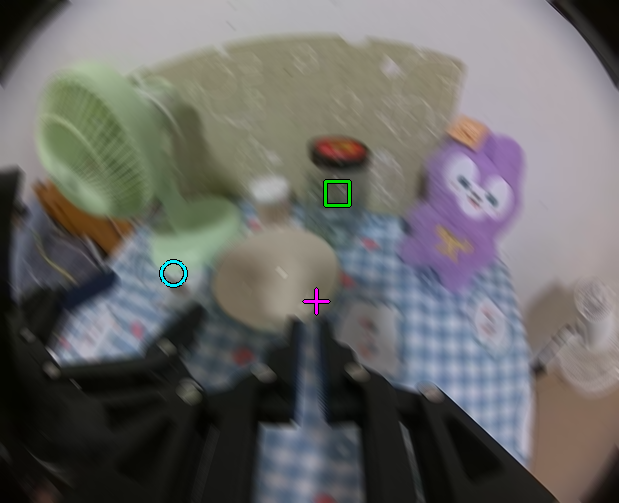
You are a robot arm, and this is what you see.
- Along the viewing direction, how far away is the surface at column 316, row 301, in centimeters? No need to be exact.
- 22 centimeters
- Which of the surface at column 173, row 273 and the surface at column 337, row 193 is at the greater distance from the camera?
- The surface at column 173, row 273
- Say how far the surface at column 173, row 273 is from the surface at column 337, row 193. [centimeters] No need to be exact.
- 26 centimeters
